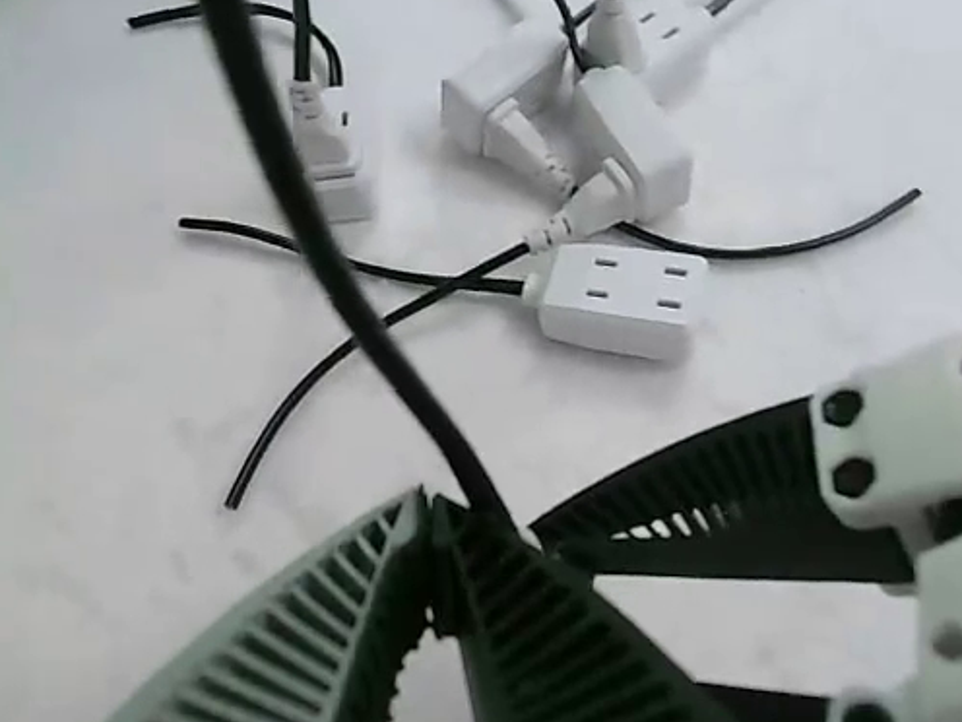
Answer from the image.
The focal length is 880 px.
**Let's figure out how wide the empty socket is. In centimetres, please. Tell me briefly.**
3.0 cm

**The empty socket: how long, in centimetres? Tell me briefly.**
Around 5.0 cm long.

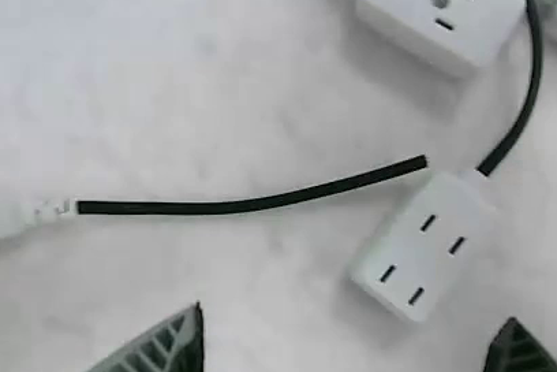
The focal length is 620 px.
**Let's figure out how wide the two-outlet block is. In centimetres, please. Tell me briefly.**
2.8 cm

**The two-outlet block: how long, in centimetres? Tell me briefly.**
Around 4.8 cm long.

